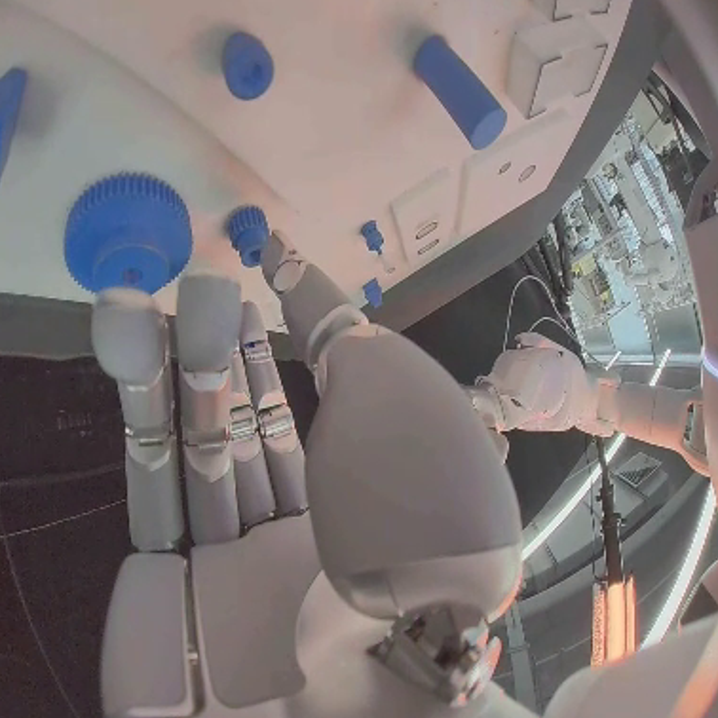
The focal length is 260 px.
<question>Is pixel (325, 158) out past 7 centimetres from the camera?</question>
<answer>Yep</answer>
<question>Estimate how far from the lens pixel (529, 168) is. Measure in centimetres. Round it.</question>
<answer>20 centimetres</answer>
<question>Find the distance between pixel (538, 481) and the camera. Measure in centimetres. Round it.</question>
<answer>119 centimetres</answer>
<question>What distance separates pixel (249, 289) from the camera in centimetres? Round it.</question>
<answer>18 centimetres</answer>
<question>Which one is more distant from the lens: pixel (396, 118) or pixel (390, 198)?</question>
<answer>Pixel (390, 198)</answer>
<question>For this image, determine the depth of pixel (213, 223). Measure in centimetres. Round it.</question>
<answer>11 centimetres</answer>
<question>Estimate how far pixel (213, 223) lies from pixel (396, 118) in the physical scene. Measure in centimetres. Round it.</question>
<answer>10 centimetres</answer>
